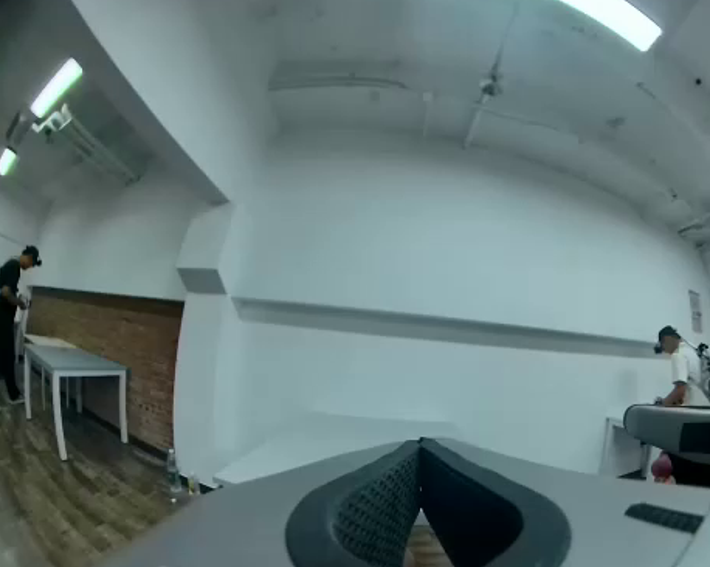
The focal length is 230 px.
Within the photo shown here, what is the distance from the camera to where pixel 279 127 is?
214.0 centimetres

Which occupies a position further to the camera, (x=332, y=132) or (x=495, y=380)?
(x=332, y=132)

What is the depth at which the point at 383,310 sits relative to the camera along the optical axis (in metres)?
1.53

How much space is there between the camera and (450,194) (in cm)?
174.8

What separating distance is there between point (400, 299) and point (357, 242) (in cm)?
51.6

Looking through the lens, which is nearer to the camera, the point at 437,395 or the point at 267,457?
the point at 267,457

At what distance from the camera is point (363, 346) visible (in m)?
1.62

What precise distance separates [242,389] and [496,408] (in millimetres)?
1934

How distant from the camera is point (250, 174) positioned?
1895 mm

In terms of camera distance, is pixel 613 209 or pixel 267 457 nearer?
pixel 267 457

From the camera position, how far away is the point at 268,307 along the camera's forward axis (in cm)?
178.9

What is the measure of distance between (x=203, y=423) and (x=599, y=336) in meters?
3.33

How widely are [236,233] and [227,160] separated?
532 millimetres

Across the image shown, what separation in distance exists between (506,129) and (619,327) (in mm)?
2053

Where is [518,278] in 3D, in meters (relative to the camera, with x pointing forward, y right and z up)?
(1.486, 1.202, 0.079)

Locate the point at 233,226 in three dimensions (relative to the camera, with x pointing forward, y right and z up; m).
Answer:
(1.694, -0.880, 0.418)

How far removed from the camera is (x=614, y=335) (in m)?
1.22

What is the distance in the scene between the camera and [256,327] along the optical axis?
5.771 feet

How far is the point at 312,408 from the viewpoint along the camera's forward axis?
1545mm

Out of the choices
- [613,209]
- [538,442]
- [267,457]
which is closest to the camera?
[267,457]

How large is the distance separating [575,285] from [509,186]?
104.0 centimetres

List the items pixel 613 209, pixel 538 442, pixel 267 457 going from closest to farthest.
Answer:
pixel 267 457, pixel 538 442, pixel 613 209

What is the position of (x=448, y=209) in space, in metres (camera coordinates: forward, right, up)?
(1.707, 0.696, 0.590)
